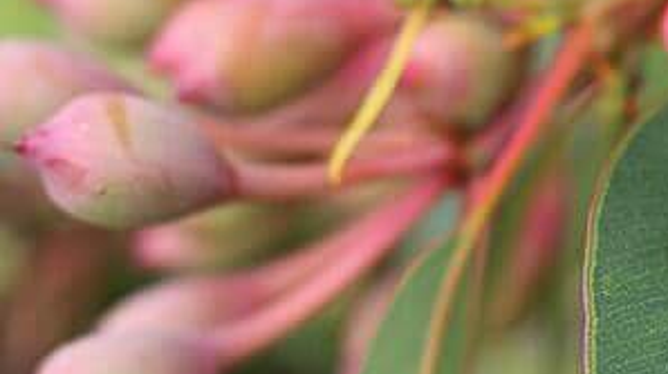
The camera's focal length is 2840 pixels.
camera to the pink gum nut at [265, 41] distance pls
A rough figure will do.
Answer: roughly 21 centimeters
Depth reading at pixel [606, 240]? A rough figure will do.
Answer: roughly 18 centimeters
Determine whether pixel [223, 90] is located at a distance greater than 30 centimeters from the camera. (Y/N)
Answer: N
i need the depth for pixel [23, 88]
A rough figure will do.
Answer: roughly 20 centimeters
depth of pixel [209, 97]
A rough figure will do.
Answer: roughly 21 centimeters
